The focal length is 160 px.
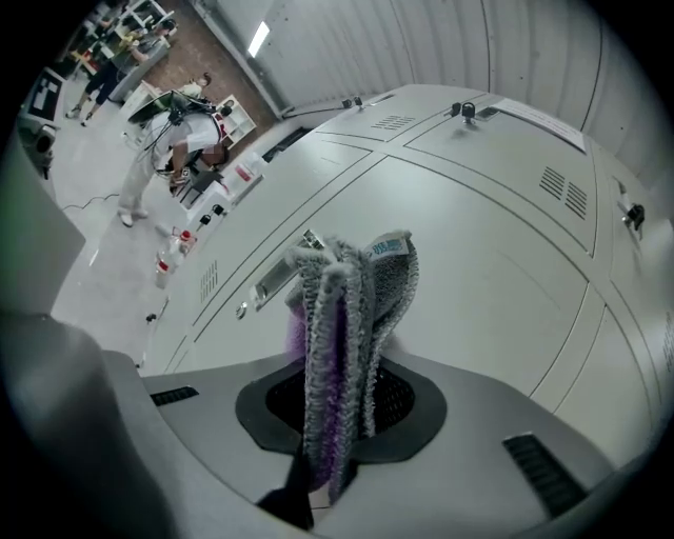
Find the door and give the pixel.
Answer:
(495, 274)

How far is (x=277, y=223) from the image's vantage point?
8.34 inches

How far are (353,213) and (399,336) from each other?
0.414ft

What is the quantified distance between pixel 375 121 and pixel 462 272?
342mm

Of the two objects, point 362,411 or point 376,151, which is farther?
point 376,151

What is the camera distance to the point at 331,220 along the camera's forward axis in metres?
0.172

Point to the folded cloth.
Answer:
(342,337)

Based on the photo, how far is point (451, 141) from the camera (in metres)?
0.158

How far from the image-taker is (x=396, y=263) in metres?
0.092

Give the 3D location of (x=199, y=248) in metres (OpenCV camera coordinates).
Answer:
(-0.373, -0.050, 0.331)

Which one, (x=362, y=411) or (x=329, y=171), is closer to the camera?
(x=362, y=411)

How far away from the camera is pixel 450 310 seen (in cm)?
9.4

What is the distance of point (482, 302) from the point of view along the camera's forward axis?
8.7cm

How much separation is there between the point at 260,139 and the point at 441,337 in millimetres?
4995

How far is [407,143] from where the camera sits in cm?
18.6

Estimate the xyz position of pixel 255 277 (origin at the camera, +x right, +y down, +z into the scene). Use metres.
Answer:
(-0.109, 0.011, 0.184)

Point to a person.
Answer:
(158, 157)

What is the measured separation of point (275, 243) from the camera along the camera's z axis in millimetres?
194

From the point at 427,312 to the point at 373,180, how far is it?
156 mm

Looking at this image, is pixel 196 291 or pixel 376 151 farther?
pixel 196 291
